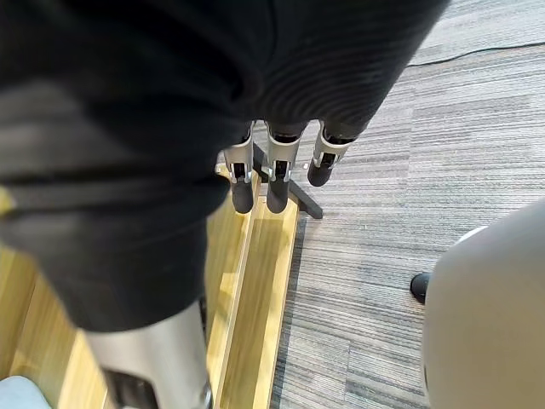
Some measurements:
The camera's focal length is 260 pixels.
need distance the striped grey floor at (383, 256) to pixel (368, 183)
I need it in centimetres. 16.4
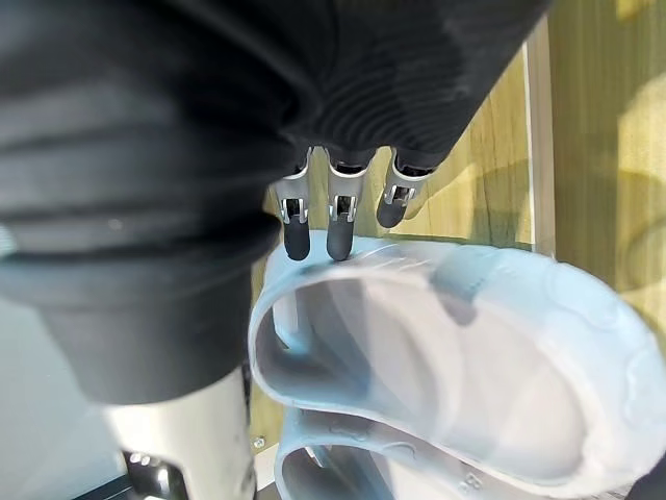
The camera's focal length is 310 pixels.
need distance pixel (616, 158) to pixel (426, 59)
I need it in centimetres. 21.1
